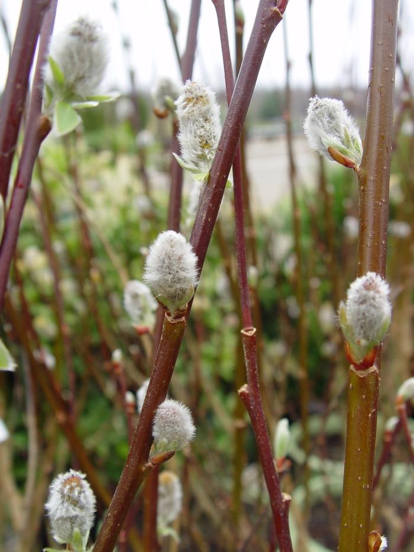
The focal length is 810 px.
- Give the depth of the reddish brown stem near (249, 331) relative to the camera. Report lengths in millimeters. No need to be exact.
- 228 mm.
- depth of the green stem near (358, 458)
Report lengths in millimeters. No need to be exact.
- 206 mm.
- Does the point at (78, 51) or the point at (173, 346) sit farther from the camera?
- The point at (78, 51).
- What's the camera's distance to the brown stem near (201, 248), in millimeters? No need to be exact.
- 213 mm.
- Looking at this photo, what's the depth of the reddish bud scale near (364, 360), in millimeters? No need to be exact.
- 203 mm.
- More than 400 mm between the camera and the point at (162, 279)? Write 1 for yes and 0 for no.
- 0
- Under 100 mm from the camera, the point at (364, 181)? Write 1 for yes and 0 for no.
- 0
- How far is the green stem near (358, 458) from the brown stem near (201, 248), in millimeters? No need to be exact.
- 67 mm.
